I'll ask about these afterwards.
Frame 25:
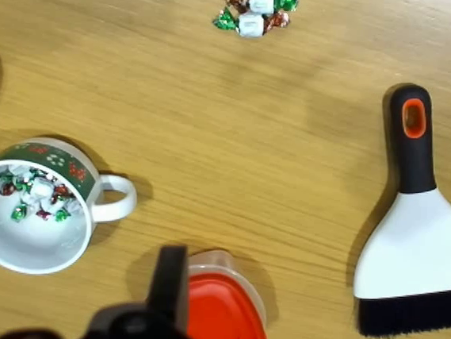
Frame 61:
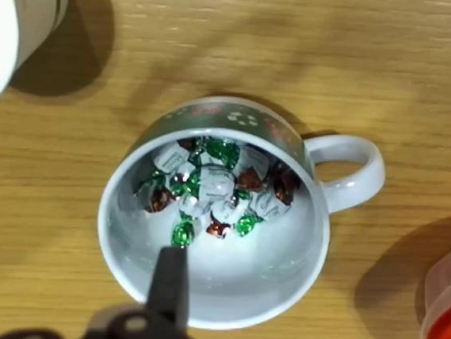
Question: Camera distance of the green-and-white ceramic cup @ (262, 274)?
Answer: Approx. 346 millimeters

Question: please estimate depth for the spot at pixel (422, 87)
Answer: Approx. 348 millimeters

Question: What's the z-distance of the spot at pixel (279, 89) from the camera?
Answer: Approx. 356 millimeters

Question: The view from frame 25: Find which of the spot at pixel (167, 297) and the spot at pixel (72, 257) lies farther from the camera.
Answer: The spot at pixel (72, 257)

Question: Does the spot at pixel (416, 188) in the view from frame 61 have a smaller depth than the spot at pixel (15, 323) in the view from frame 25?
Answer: Yep

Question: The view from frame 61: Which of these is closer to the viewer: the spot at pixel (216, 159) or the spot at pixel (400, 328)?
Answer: The spot at pixel (216, 159)

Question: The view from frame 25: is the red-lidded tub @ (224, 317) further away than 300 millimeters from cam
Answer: Yep

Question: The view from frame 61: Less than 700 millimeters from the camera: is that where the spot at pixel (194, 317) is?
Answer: Yep

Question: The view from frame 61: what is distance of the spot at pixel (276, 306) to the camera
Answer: Approx. 313 millimeters

